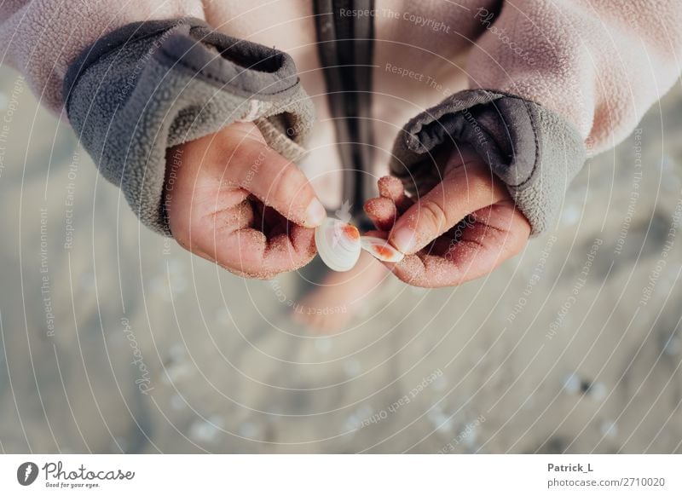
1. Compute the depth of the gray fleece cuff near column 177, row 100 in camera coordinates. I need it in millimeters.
308
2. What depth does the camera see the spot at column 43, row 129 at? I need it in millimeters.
465
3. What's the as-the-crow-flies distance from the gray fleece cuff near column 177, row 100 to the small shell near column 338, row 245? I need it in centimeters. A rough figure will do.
9
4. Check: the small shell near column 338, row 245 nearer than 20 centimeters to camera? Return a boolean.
False
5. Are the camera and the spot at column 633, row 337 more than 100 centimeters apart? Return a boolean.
False
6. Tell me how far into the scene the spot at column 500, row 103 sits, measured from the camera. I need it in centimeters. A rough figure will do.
34
